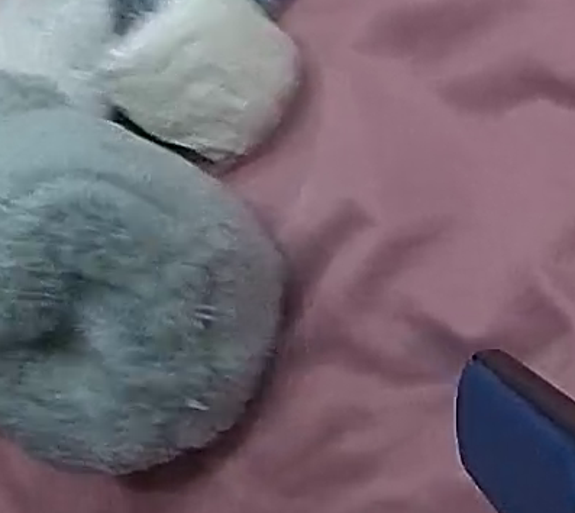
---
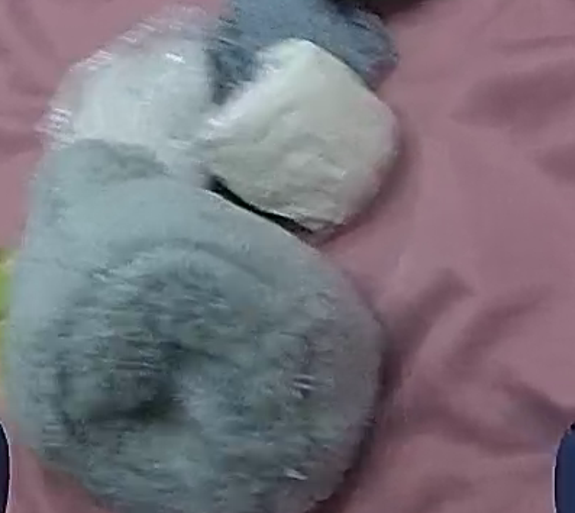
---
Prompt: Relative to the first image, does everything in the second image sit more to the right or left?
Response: right

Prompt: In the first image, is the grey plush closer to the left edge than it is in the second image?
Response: yes

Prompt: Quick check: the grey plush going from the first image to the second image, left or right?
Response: right

